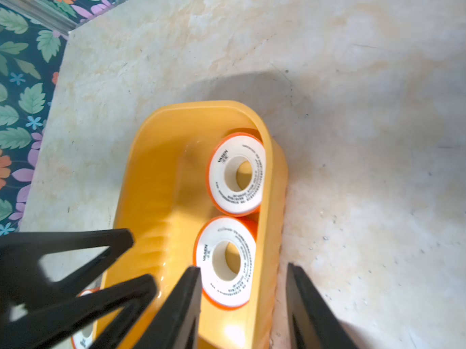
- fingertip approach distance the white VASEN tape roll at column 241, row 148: 11.9 centimetres
